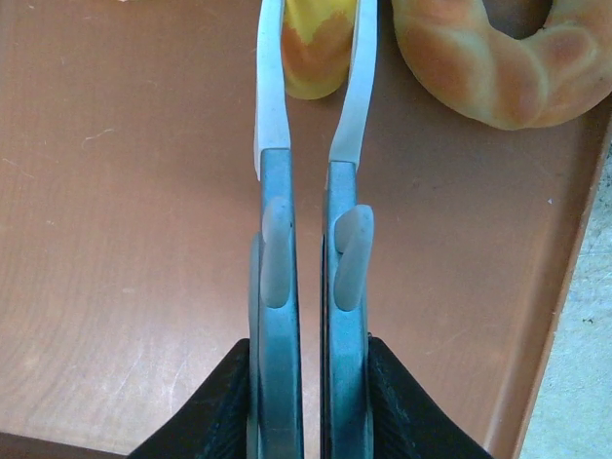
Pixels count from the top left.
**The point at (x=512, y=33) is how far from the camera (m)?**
0.17 m

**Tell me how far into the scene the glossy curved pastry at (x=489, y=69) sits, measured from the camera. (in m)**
0.14 m

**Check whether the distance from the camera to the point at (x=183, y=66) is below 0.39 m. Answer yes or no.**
Yes

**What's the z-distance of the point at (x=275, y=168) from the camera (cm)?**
8 cm

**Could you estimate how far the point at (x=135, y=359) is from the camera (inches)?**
7 in

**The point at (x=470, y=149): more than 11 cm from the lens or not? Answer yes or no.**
Yes

